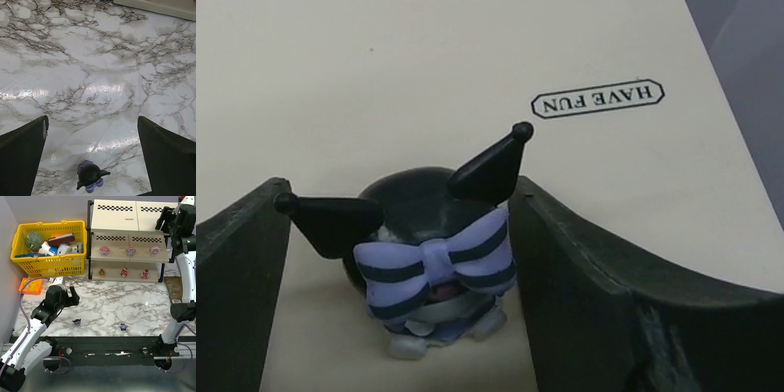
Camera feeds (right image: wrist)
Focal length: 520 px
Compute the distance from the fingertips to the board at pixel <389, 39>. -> 0.066 metres
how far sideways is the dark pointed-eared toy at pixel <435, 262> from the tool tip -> Right 0.009 metres
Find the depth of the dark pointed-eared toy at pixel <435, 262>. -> 0.105 metres
